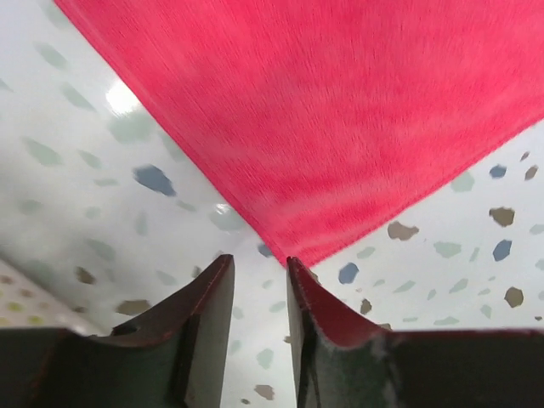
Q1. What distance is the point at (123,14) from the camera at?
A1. 13.4 cm

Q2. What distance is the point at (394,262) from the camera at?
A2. 20.4 cm

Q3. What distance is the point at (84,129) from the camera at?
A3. 15.3 cm

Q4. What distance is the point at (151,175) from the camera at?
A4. 16.5 cm

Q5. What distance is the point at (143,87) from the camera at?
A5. 14.7 cm

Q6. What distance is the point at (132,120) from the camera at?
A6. 15.3 cm

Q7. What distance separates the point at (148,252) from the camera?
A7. 18.4 cm

